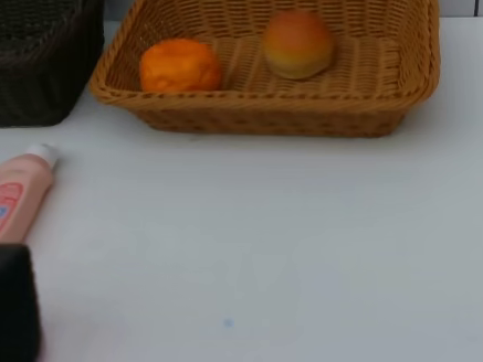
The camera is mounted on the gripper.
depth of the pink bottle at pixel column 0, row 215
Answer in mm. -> 508
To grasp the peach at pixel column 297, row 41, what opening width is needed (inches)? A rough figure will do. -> 3
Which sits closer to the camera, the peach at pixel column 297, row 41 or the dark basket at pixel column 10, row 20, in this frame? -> peach
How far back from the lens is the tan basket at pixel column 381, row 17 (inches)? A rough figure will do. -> 26
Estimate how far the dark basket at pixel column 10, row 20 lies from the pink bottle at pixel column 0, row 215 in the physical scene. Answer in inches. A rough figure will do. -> 12
